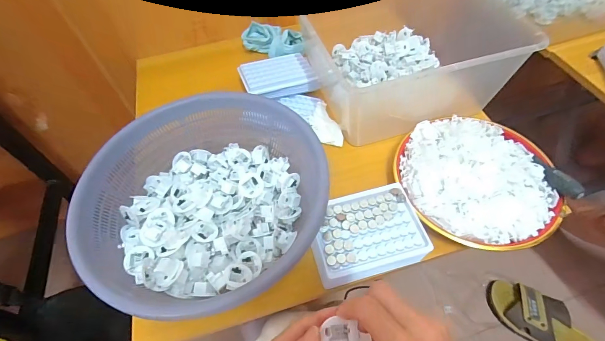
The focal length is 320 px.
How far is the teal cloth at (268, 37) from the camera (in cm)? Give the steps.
Edge pixels: (241, 35), (303, 48)
Real span ≈ 13.4 cm
Span in the image = √((303 − 241)² + (48 − 35)²) = 63 px
Distance from the camera = focal length × real span ÷ span in the image = 320 × 13.4 ÷ 63 = 68.1 cm
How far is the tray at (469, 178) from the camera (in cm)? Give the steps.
Edge pixels: (392, 166), (552, 166)
Real span ≈ 22.7 cm
Span in the image = 552 − 392 = 160 px
Distance from the camera = focal length × real span ÷ span in the image = 320 × 22.7 ÷ 160 = 45.4 cm
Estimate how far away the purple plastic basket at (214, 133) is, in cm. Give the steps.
Edge pixels: (69, 203), (327, 202)
Real span ≈ 33.5 cm
Span in the image = √((327 − 69)² + (203 − 202)²) = 258 px
Distance from the camera = focal length × real span ÷ span in the image = 320 × 33.5 ÷ 258 = 41.6 cm
